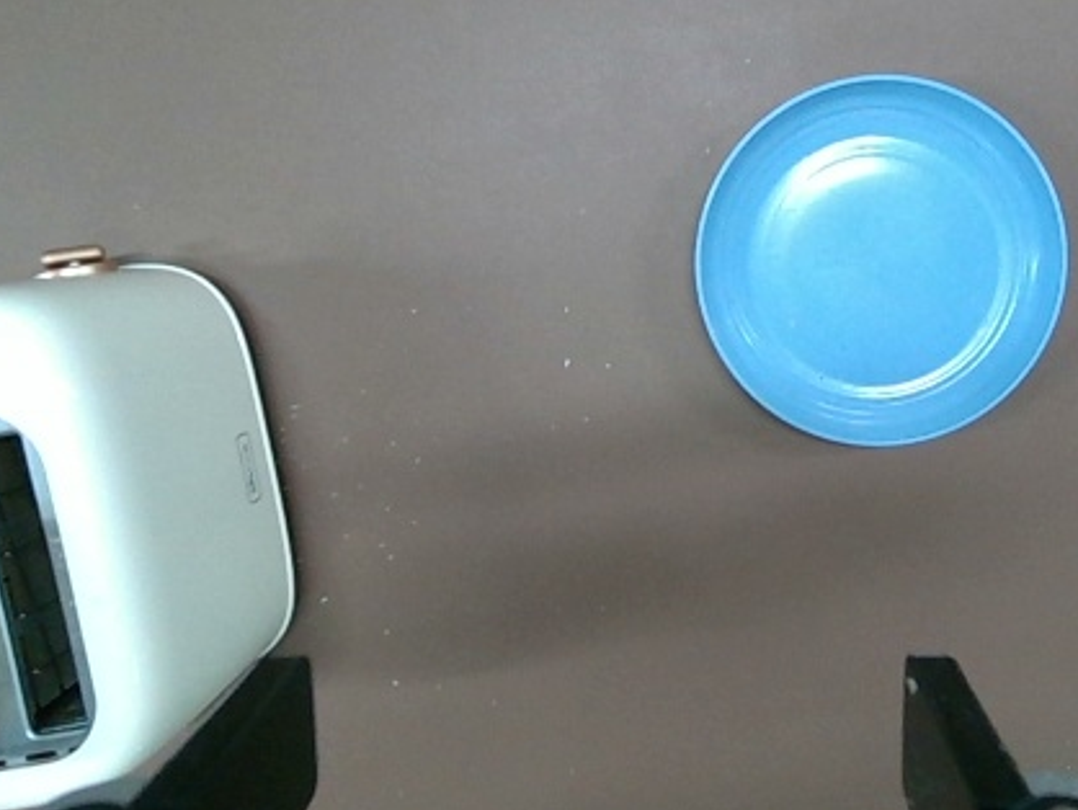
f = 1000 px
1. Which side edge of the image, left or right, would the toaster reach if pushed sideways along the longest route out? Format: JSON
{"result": "right"}
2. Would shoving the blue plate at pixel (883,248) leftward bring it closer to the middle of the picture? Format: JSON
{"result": "yes"}
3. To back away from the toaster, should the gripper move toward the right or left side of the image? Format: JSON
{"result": "right"}
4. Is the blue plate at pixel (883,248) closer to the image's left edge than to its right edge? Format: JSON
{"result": "no"}
